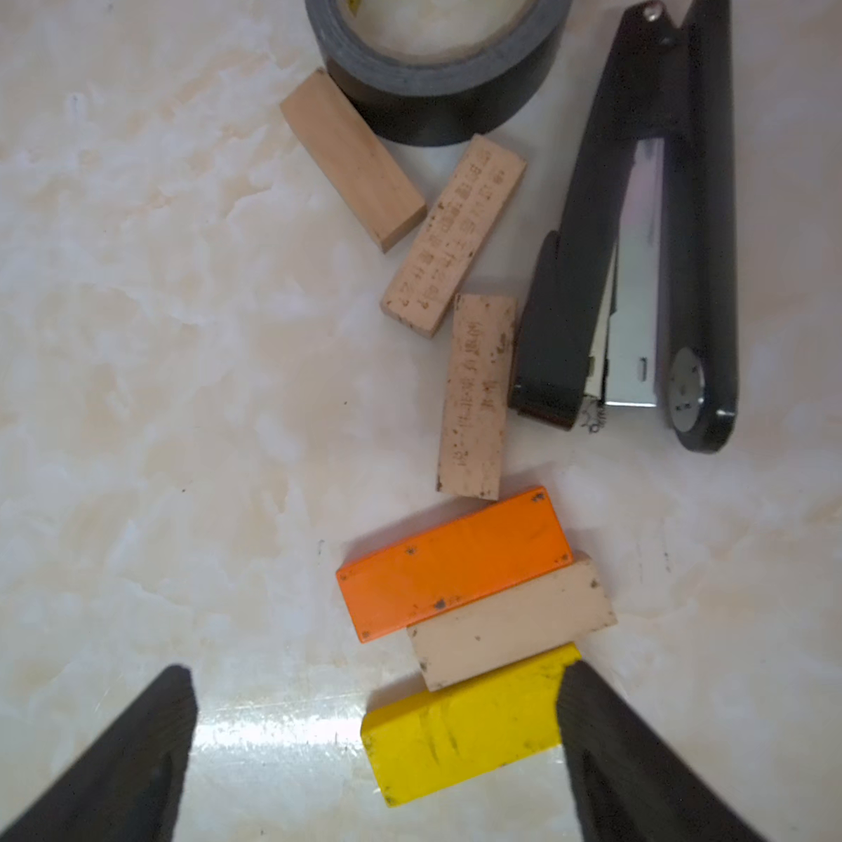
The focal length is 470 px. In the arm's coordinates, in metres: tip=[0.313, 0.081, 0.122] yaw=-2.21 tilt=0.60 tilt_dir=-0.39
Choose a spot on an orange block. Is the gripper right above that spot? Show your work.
Orange block: at (452, 564)
Where the gripper would land: (410, 588)
Error right in the image ≈ 0.016 m
Error up in the image ≈ 0.010 m
Image right, in the arm's axes = (cos(yaw), sin(yaw)) = (cos(-2.21), sin(-2.21)) = (-0.597, -0.803)
Image up, in the arm's axes = (-sin(yaw), cos(yaw)) = (0.803, -0.597)
Move = error right · image right + error up · image up = 0.016 · (-0.597, -0.803) + 0.010 · (0.803, -0.597) = (-0.002, -0.019) m
New position = tip + move = (0.313, 0.081) + (-0.002, -0.019) = (0.311, 0.062) m
Distance to move = √((-0.002)² + (-0.019)²) = 0.019 m
Lined up (within 0.02 m)? 0.019 < 0.02, so yes
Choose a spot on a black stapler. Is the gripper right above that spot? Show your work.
Black stapler: at (645, 240)
Where the gripper would land: (410, 588)
Error right in the image ≈ 0.087 m
Error up in the image ≈ 0.121 m
Image right, in the arm's axes = (cos(yaw), sin(yaw)) = (cos(-2.21), sin(-2.21)) = (-0.597, -0.803)
Image up, in the arm's axes = (-sin(yaw), cos(yaw)) = (0.803, -0.597)
Move = error right · image right + error up · image up = 0.087 · (-0.597, -0.803) + 0.121 · (0.803, -0.597) = (0.045, -0.142) m
New position = tip + move = (0.313, 0.081) + (0.045, -0.142) = (0.358, -0.061) m
Distance to move = √(0.045² + (-0.142)²) = 0.149 m
Lined up (within 0.02 m)? 0.149 ≥ 0.02, so no
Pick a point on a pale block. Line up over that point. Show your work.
Pale block: at (511, 626)
Where the gripper would land: (410, 588)
Error right in the image ≈ 0.038 m
Error up in the image ≈ -0.011 m
Image right, in the arm's axes = (cos(yaw), sin(yaw)) = (cos(-2.21), sin(-2.21)) = (-0.597, -0.803)
Image up, in the arm's axes = (-sin(yaw), cos(yaw)) = (0.803, -0.597)
Move = error right · image right + error up · image up = 0.038 · (-0.597, -0.803) + (-0.011) · (0.803, -0.597) = (-0.032, -0.024) m
New position = tip + move = (0.313, 0.081) + (-0.032, -0.024) = (0.281, 0.057) m
Distance to move = √((-0.032)² + (-0.024)²) = 0.040 m
Lined up already (within 0.02 m)? 0.040 ≥ 0.02, so no
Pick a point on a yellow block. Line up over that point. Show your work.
Yellow block: at (463, 736)
Where the gripper would land: (410, 588)
Error right in the image ≈ 0.020 m
Error up in the image ≈ -0.050 m
Image right, in the arm's axes = (cos(yaw), sin(yaw)) = (cos(-2.21), sin(-2.21)) = (-0.597, -0.803)
Image up, in the arm's axes = (-sin(yaw), cos(yaw)) = (0.803, -0.597)
Move = error right · image right + error up · image up = 0.020 · (-0.597, -0.803) + (-0.050) · (0.803, -0.597) = (-0.052, 0.014) m
New position = tip + move = (0.313, 0.081) + (-0.052, 0.014) = (0.261, 0.095) m
Distance to move = √((-0.052)² + 0.014²) = 0.054 m
Lined up already (within 0.02 m)? 0.054 ≥ 0.02, so no
